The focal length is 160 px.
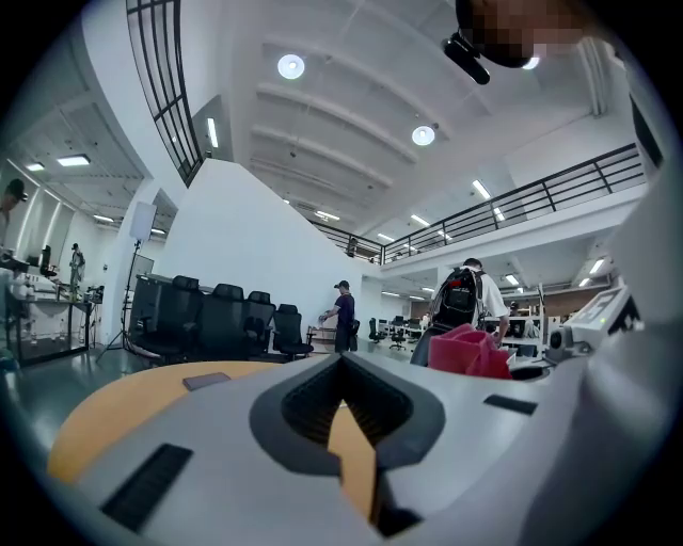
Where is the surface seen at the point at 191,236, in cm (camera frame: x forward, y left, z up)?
(241.0, 284.2, 74.6)

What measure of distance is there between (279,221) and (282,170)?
5780mm

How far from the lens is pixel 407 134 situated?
202.19 inches

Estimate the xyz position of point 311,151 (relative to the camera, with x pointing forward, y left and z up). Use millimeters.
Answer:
(6189, 1294, 5561)

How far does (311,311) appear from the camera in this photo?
335.2cm

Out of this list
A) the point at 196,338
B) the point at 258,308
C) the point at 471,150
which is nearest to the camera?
the point at 196,338

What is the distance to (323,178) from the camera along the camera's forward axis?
7864mm

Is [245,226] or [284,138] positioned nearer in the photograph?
[245,226]

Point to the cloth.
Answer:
[470,352]

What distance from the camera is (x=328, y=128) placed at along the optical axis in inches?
204.89

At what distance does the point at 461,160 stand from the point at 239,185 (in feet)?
26.28

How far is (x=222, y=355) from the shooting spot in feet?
4.65

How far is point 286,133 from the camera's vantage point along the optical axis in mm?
5314

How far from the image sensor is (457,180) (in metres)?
5.43

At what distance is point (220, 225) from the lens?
107.48 inches

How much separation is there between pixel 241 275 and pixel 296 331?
147.6 cm

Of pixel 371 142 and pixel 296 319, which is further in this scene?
pixel 371 142

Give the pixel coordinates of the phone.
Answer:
(206,380)

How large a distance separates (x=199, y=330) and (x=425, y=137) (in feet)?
21.21
